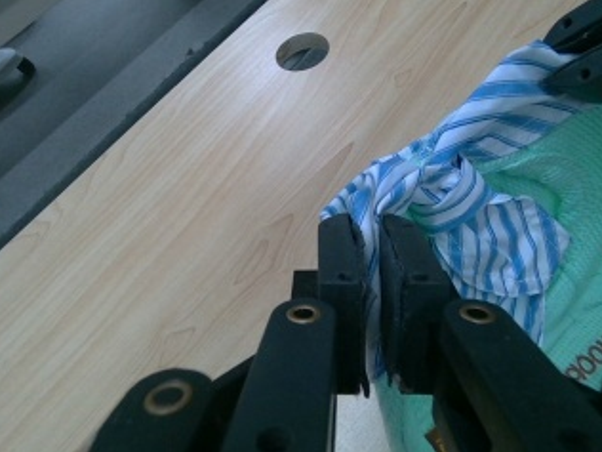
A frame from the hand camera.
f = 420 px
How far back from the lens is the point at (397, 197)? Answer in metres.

0.099 metres

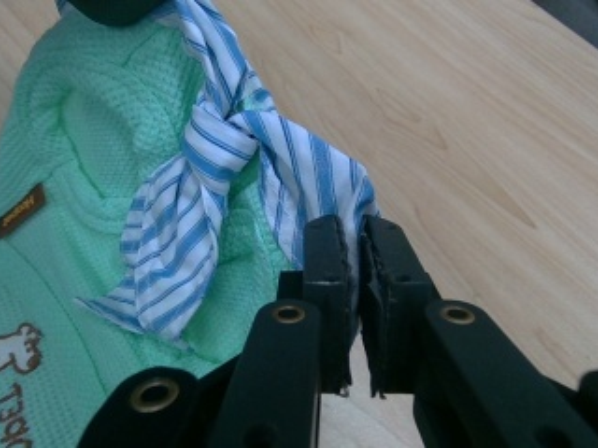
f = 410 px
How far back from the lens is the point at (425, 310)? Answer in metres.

0.069 metres

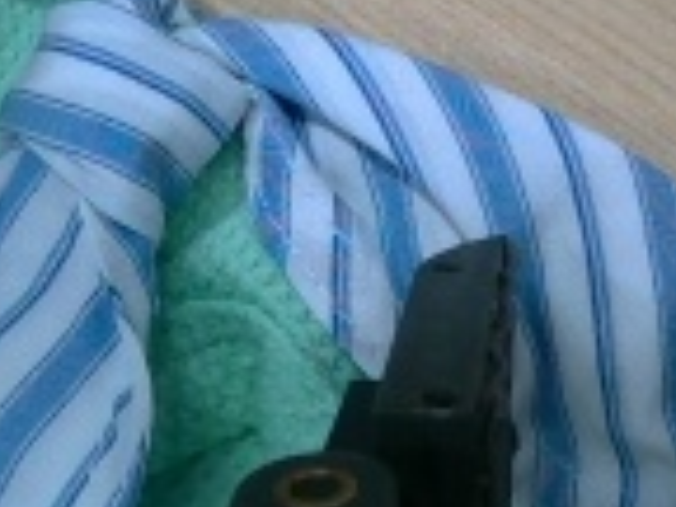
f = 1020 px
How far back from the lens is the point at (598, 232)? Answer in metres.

0.088 metres

